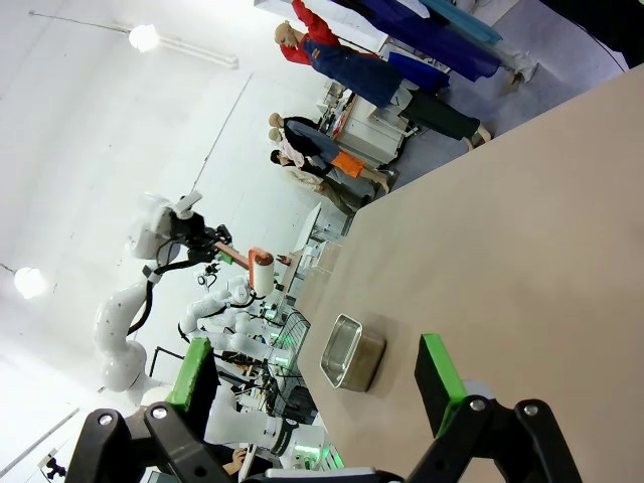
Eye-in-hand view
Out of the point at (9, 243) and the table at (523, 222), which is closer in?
table at (523, 222)
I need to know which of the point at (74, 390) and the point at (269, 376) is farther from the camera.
point at (74, 390)
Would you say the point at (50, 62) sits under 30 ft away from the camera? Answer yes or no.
yes
